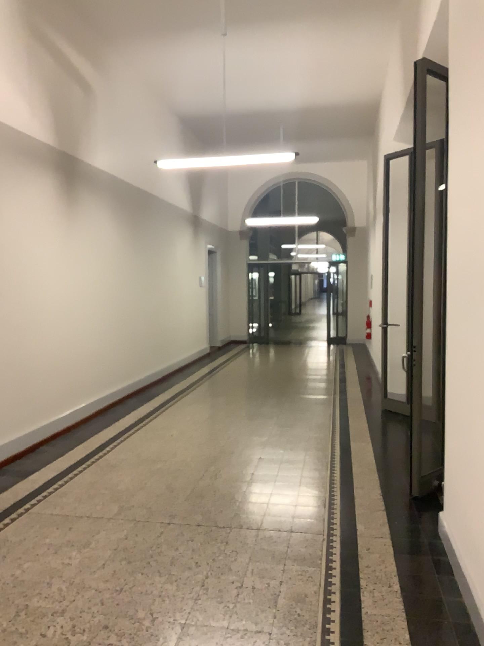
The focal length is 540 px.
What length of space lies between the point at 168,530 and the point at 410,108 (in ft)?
10.9

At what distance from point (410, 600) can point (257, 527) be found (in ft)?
3.53

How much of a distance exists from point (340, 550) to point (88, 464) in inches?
94.1

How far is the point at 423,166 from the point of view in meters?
3.75

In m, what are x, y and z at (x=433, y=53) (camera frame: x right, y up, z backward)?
(1.37, 1.87, -3.83)

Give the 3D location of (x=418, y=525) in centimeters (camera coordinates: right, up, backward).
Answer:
(113, -133, -342)

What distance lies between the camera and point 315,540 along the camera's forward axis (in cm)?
324

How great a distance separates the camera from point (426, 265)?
3.76 metres

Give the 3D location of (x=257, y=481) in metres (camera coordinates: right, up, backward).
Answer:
(0.13, -1.29, -4.19)

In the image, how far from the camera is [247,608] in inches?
102

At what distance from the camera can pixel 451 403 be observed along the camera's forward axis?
3066mm

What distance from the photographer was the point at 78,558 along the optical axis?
304 cm

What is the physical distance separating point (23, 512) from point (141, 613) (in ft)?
4.90

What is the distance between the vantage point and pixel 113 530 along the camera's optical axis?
3.38 meters

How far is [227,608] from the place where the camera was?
258 cm

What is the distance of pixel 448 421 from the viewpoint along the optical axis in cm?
307
